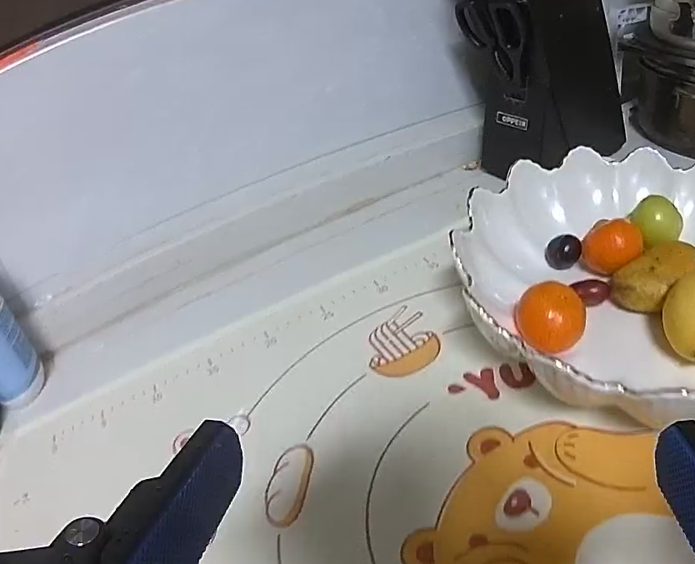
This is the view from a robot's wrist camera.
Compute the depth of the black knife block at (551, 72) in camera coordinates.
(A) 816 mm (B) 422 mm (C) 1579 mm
(B)
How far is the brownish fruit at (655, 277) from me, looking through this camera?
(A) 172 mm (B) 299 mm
(B)
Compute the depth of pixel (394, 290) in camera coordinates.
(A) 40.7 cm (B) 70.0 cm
(A)
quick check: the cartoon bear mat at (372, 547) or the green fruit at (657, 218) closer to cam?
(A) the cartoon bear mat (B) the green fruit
(A)
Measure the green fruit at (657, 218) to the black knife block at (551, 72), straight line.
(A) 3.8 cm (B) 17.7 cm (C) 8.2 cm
(B)
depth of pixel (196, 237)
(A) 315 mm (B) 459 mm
(B)
